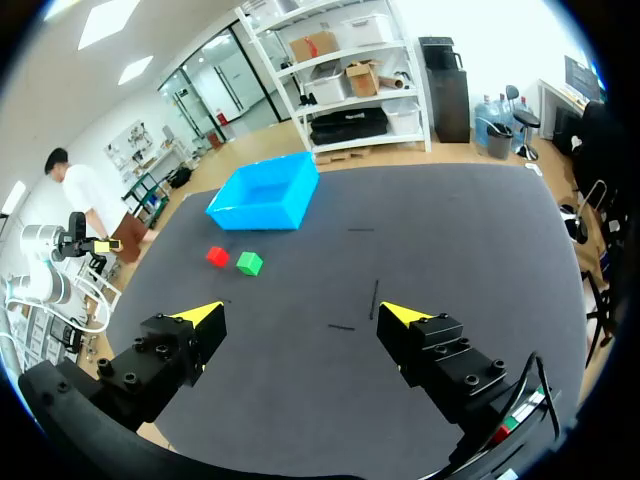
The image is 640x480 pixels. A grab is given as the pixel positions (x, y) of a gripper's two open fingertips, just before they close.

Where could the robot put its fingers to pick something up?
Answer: [[243, 283], [261, 250]]

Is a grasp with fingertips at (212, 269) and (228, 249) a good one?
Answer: Yes

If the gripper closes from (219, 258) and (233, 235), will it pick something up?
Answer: No

